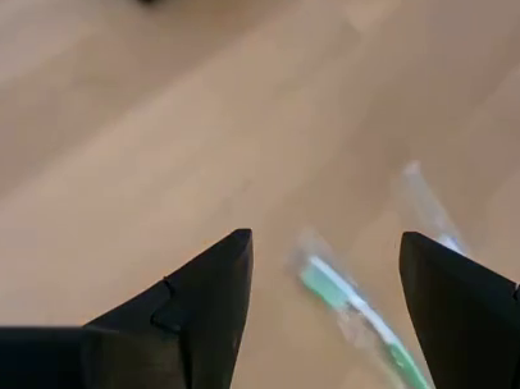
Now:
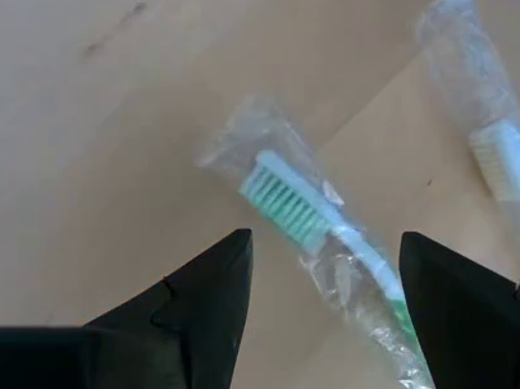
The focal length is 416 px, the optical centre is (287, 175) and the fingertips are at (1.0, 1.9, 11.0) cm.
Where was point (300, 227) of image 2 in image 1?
[333, 297]
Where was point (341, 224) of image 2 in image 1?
[355, 297]
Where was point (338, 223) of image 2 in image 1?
[353, 296]
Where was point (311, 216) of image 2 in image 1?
[339, 292]
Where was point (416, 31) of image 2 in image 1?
[391, 186]
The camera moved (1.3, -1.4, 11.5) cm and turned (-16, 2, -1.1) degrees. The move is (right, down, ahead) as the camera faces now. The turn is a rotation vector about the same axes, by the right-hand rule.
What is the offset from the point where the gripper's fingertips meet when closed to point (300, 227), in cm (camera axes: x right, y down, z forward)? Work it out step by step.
In image 1: (333, 297)
Lens distortion: small
Corrected for the turn = (333, 297) rotated by (16, -2, 1.1) degrees = (316, 178)
Shift in y = 178 - 227 = -49 px
Pixels from centre = 178 - 175 = 3 px
Depth = (focal length · move down - pixels from centre · move ahead) / shift = (416 · (-1.4) - 3 · 11.5) / (-49) = (-582.4 - 34.5) / (-49) = -616.9 / (-49) = 12.6 cm
Right of the camera = (x - centre x) · depth / focal length = (300 - 287) · 12.6 / 416 = 0.4 cm
Down from the camera = (y - centre y) · depth / focal length = (227 - 175) · 12.6 / 416 = 1.6 cm
From the fingertips = (right, down, depth) - fingertips = (0.4, 1.6, 12.6) - (1.0, 1.9, 11.0) = (-0.6, -0.3, 1.6) cm
Between the fingers? no
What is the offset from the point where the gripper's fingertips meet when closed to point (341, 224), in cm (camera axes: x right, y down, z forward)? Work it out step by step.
In image 1: (355, 297)
Lens distortion: small
Corrected for the turn = (355, 297) rotated by (16, -2, 1.1) degrees = (336, 178)
Shift in y = 178 - 224 = -46 px
Pixels from centre = 178 - 175 = 3 px
Depth = (focal length · move down - pixels from centre · move ahead) / shift = (416 · (-1.4) - 3 · 11.5) / (-46) = (-582.4 - 34.5) / (-46) = -616.9 / (-46) = 13.4 cm
Right of the camera = (x - centre x) · depth / focal length = (341 - 287) · 13.4 / 416 = 1.7 cm
Down from the camera = (y - centre y) · depth / focal length = (224 - 175) · 13.4 / 416 = 1.6 cm
From the fingertips = (right, down, depth) - fingertips = (1.7, 1.6, 13.4) - (1.0, 1.9, 11.0) = (0.7, -0.3, 2.4) cm
Between the fingers? no
